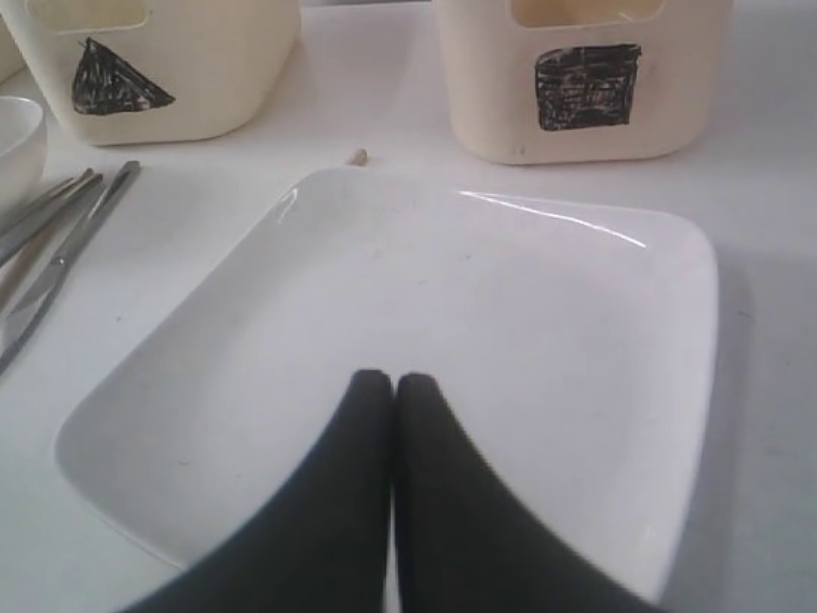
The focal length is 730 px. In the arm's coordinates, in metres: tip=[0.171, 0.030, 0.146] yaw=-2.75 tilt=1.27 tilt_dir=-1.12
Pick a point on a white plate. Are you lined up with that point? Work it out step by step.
White plate: pixel (410, 331)
Where the gripper would land if lowered vertically: below the picture
Error right in the picture ≈ -0.016 m
Error up in the picture ≈ 0.165 m
Picture right, in the arm's axes = (cos(yaw), sin(yaw)) = (cos(-2.75), sin(-2.75)) = (-0.924, -0.382)
Picture up, in the arm's axes = (-sin(yaw), cos(yaw)) = (0.382, -0.924)
Move = error right × picture right + error up × picture up = -0.016 × (-0.924, -0.382) + 0.165 × (0.382, -0.924) = (0.078, -0.146) m
New position = tip + move = (0.171, 0.030) + (0.078, -0.146) = (0.249, -0.116) m
Distance to move = √(0.078² + (-0.146)²) = 0.166 m
Lined up (within 0.02 m)? 0.166 ≥ 0.02, so no
